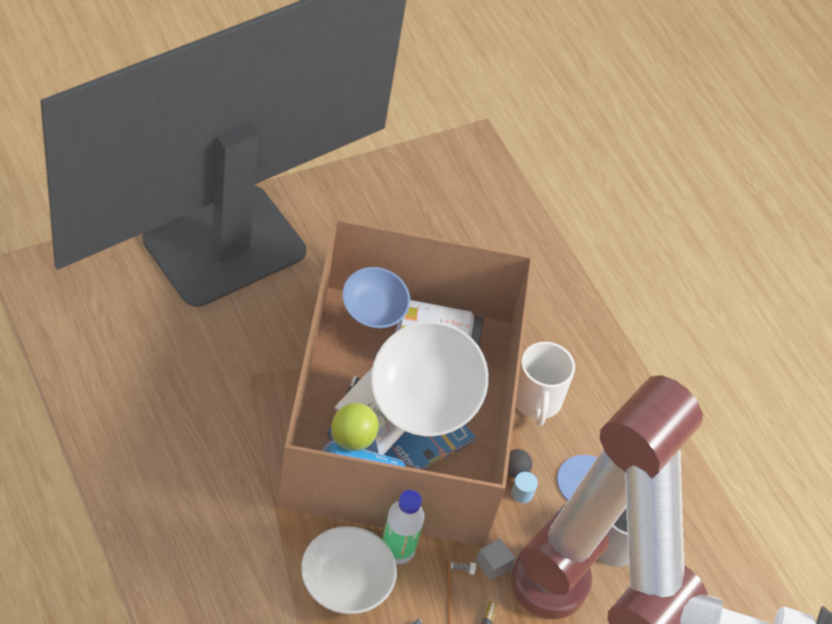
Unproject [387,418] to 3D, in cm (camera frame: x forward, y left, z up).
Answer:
(228.5, 4.0, -15.0)

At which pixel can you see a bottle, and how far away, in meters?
[404,526], 2.199 meters

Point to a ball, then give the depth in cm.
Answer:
(518, 462), 235.7 cm

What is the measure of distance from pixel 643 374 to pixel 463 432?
318mm

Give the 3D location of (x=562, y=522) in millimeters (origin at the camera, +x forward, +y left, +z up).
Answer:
(2116, -191, -273)

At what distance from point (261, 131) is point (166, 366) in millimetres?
377

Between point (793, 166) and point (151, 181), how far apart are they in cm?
219.5

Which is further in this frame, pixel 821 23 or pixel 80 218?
pixel 821 23

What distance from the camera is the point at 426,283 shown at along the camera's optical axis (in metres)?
2.497

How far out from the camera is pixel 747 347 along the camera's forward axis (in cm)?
371.7

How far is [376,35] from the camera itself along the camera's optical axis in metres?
2.374

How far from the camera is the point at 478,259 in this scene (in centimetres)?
243.1

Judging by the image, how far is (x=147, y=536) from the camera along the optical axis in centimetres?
225.9

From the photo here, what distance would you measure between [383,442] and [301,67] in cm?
54.7

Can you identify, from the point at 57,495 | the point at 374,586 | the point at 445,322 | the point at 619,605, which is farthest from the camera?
the point at 57,495

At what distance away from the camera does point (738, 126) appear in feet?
13.507

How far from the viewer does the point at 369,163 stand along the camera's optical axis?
2.702 meters

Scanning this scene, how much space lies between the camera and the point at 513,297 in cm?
249.5

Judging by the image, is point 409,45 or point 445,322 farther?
point 409,45
